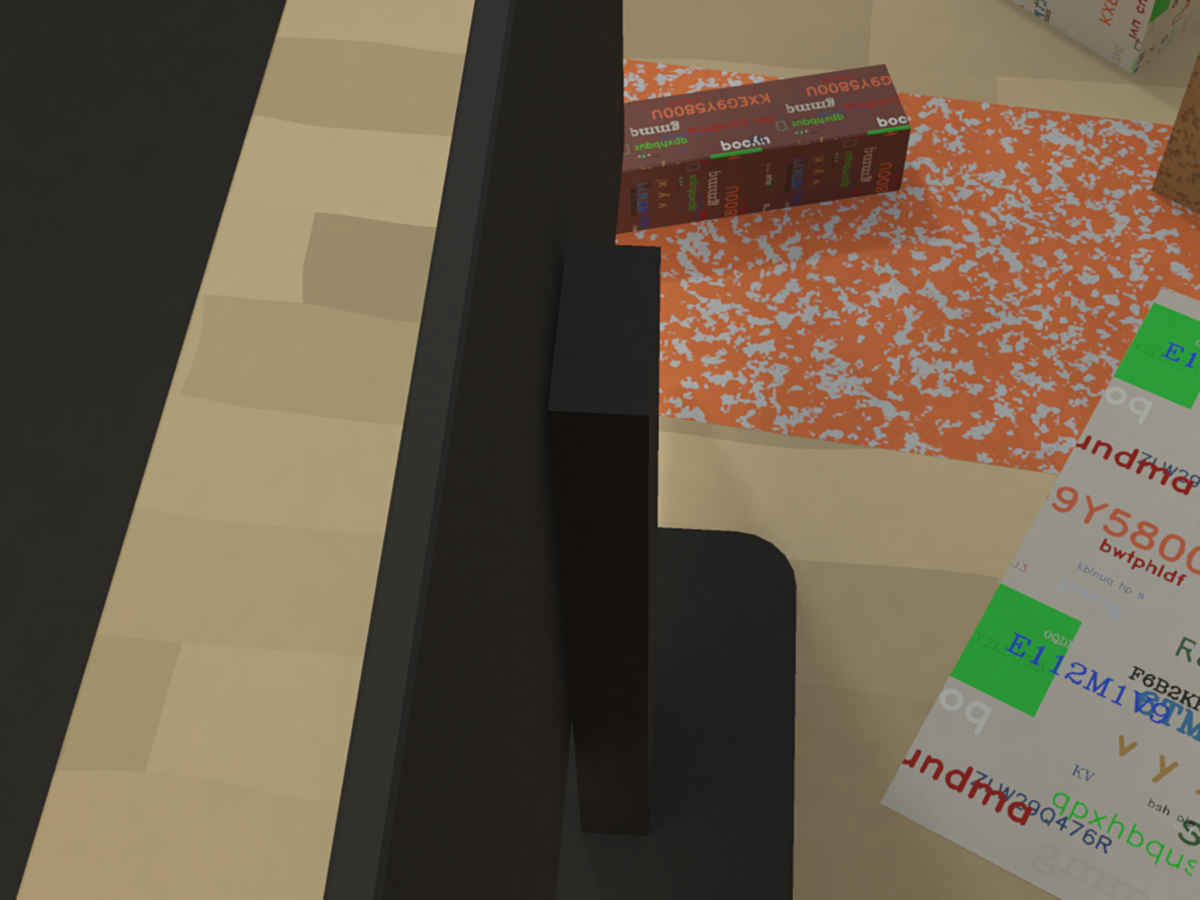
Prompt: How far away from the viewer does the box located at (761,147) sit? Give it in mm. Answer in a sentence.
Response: The camera is 804 millimetres from the box located at (761,147).

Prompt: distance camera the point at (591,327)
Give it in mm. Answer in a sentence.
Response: It's 445 millimetres away.

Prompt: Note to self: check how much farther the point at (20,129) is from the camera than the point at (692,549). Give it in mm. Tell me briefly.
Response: 1204 millimetres farther.

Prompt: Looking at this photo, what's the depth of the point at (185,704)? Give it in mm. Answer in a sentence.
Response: It's roughly 698 millimetres from the lens.

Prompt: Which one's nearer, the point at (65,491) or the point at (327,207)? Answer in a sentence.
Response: Pretty sure it's the point at (327,207).

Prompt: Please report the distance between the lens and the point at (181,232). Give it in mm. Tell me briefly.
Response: Looks like 1835 millimetres.

